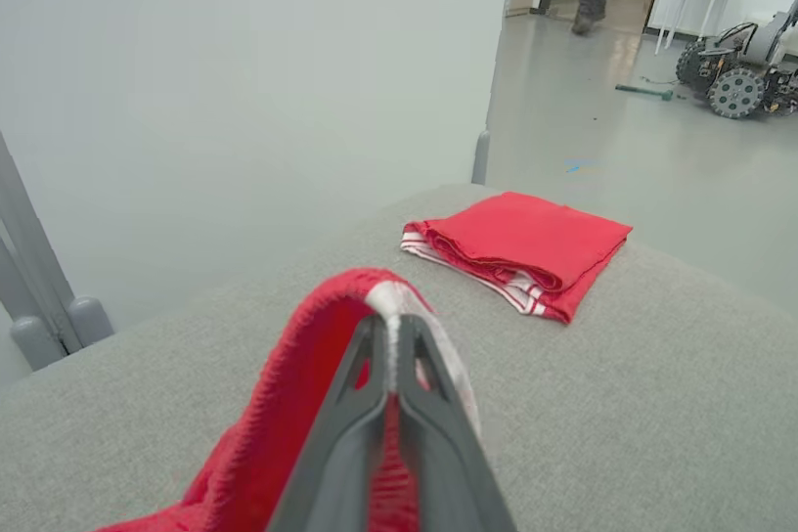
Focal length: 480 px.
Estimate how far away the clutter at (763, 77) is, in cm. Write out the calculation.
Actual span ≈ 43.6 cm
Edge pixels: (737, 25), (781, 114)
Span in pixels = √((781 − 737)² + (114 − 25)²) = 99 px
Distance = focal length × actual span ÷ span in pixels = 480 × 43.6 ÷ 99 = 211.4 cm
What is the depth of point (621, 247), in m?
0.544
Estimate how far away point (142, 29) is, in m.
0.553
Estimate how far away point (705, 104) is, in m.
2.206
